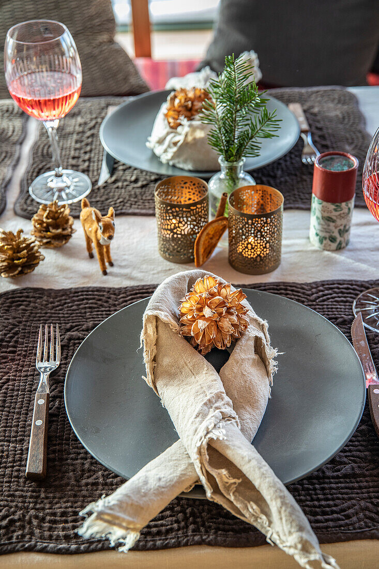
### Is the breadth of the wine glass seen at (46,95) smaller than 0.05 m? Answer yes or no.
no

### Is the breadth of the fir sprig in vase seen at (235,125) smaller than 0.038 m? Answer yes or no.
no

### Is the breadth of the floral patterned candle holder seen at (333,199) smaller than 0.07 m? Answer yes or no.
yes

